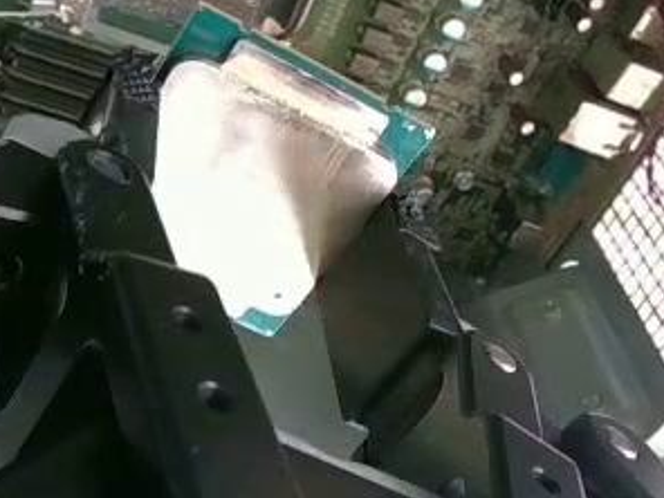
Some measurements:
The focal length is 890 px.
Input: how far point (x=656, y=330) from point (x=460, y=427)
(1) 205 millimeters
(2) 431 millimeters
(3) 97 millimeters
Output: 1
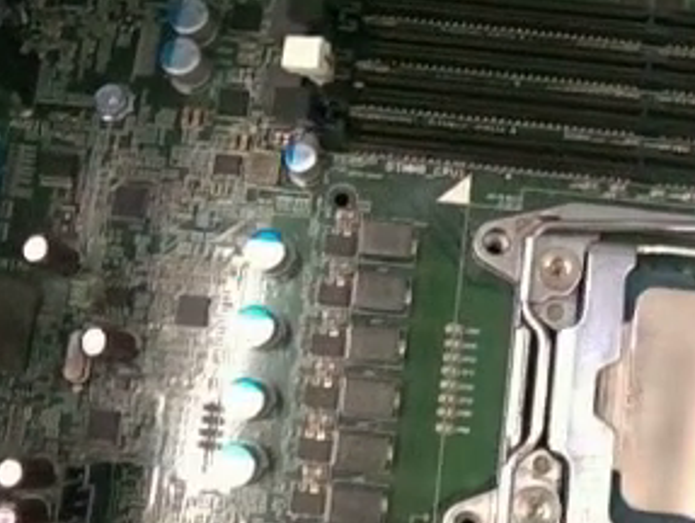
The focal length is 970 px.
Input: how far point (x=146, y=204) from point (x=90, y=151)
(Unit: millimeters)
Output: 17 millimeters
